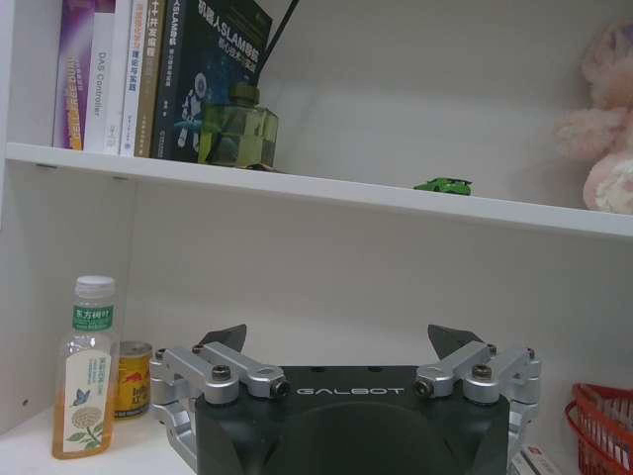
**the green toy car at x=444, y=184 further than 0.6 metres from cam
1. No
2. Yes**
1. No

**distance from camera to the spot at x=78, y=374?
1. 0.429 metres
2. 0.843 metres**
1. 0.429 metres

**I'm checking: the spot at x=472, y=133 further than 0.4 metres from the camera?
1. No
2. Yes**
2. Yes

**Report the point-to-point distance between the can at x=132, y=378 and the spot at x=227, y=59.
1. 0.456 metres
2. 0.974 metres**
1. 0.456 metres

